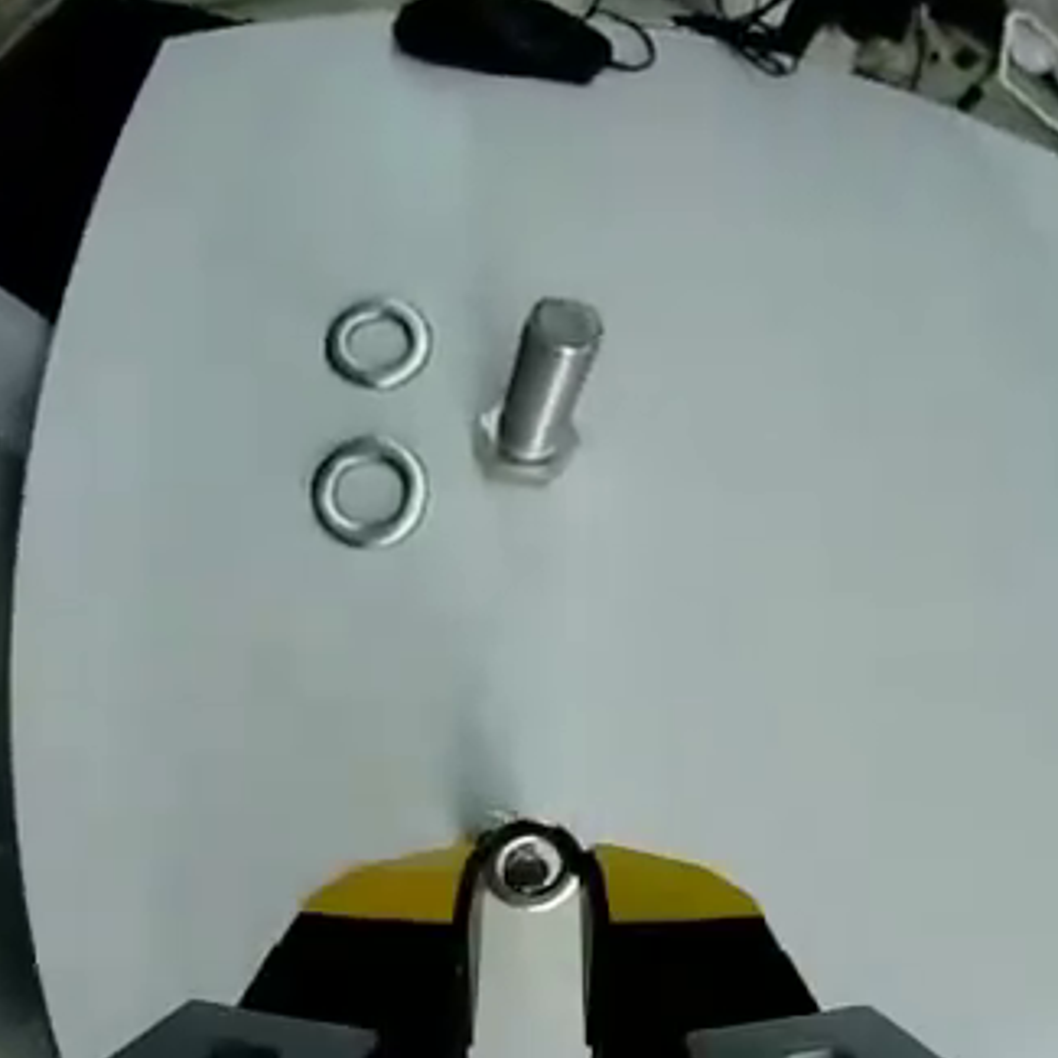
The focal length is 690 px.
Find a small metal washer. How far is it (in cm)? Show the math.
Pixel: (369, 450)
Edges: (314, 491), (428, 491)
Size in pixels = 428 − 314 = 114 px
Actual size ≈ 3.5 cm
Depth = focal length × actual size / size in pixels = 690 × 3.5 / 114 = 21.2 cm
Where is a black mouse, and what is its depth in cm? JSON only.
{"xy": [476, 27], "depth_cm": 26.6}
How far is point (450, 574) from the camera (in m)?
0.206
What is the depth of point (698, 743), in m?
0.199
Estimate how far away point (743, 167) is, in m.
0.287
